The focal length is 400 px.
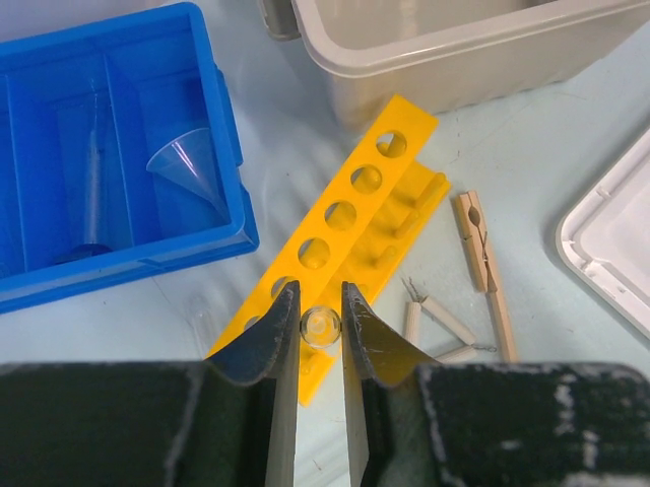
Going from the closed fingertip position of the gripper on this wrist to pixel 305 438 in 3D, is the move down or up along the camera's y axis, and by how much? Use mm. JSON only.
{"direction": "down", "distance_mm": 143}

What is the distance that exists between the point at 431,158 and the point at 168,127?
256mm

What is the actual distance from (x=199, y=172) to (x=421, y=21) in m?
0.28

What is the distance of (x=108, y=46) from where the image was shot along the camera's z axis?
326 mm

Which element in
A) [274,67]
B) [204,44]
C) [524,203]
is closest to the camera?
[204,44]

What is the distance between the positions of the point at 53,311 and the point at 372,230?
298 mm

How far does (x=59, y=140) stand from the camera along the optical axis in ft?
1.25

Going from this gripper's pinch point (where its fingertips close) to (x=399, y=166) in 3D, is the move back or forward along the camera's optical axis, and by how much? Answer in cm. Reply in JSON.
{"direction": "forward", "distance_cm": 12.9}

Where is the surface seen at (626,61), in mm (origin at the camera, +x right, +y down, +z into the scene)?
(296, -185, 392)

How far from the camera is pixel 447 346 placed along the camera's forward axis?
341 millimetres

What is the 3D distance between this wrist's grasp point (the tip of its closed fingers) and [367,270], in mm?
197

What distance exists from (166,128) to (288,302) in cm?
31.5

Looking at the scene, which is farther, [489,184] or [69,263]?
[489,184]

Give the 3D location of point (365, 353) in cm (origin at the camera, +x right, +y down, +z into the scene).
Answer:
(0.8, 2.5, 9.2)

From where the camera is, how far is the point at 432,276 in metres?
0.35

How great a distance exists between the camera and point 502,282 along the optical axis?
0.35m

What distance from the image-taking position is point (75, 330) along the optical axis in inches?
13.90

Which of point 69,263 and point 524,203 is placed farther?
point 524,203

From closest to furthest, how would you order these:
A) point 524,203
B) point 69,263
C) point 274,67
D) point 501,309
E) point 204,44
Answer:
point 69,263 < point 204,44 < point 501,309 < point 524,203 < point 274,67

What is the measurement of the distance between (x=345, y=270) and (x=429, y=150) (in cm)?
14.3

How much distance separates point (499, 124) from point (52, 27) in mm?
450

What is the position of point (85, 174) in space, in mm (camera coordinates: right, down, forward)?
(-221, -66, 358)

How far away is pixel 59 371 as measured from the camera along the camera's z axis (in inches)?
1.35

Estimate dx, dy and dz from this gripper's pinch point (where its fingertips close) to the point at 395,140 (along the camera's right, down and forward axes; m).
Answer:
(0.051, -0.095, 0.139)

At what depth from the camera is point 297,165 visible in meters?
0.38

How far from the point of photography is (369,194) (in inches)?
10.85
